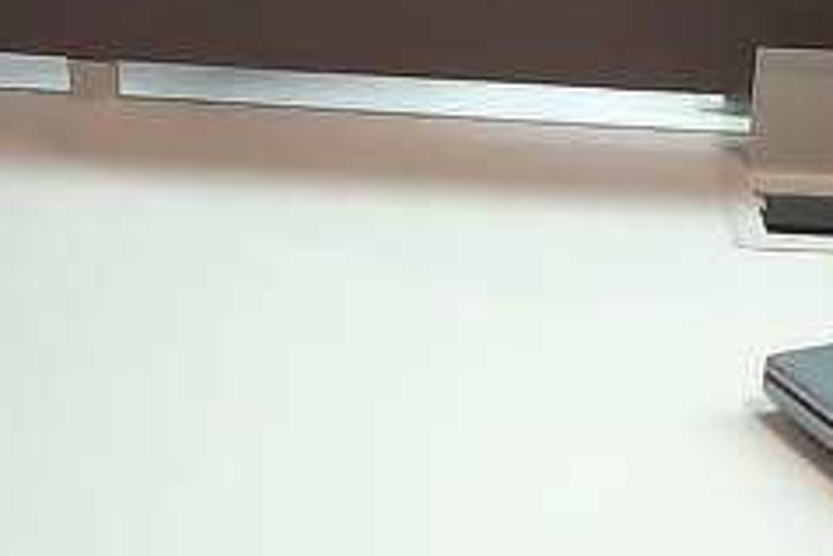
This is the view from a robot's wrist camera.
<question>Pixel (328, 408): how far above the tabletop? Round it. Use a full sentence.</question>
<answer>Relative to the tabletop, the height of pixel (328, 408) is 0.00 m.</answer>
